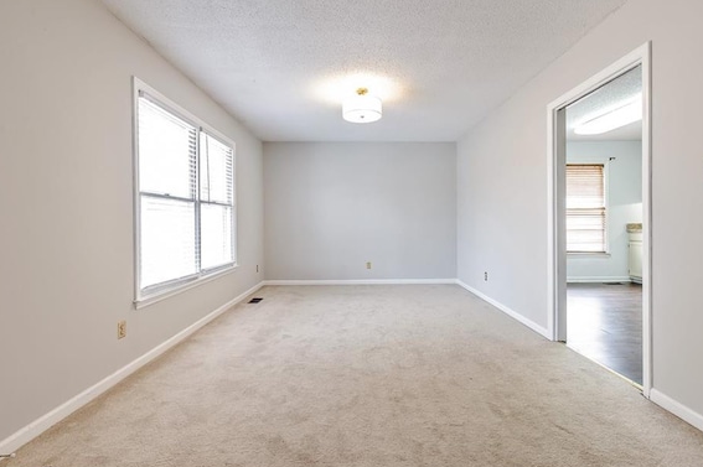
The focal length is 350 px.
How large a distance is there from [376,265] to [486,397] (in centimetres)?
416

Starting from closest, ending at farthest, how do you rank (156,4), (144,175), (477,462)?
(477,462) → (156,4) → (144,175)

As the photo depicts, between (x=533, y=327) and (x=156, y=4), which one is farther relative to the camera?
(x=533, y=327)

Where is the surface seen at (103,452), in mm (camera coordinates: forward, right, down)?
(1657, -1137, 1009)

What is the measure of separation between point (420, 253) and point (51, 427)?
518 cm

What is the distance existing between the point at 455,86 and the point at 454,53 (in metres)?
0.74

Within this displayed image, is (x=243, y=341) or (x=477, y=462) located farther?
(x=243, y=341)

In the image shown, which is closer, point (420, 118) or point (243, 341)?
point (243, 341)

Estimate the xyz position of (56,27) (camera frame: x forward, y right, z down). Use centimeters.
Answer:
(195, -160, -112)

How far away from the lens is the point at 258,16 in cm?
237

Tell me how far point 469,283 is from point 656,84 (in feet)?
12.9

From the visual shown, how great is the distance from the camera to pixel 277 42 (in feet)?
8.88

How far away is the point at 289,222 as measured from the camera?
6202 millimetres

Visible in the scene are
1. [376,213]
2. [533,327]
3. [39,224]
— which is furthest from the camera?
[376,213]

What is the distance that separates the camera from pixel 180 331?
128 inches

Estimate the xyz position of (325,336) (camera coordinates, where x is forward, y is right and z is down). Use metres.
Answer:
(3.35, -0.24, 0.98)

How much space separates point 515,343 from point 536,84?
245 centimetres

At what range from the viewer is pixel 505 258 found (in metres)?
4.11

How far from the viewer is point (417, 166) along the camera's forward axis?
6147 mm

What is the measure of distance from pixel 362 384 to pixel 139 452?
48.7 inches

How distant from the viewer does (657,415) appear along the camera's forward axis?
1840 mm

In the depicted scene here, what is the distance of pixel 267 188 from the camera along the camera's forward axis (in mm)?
6191

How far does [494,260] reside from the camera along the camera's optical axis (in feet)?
14.6
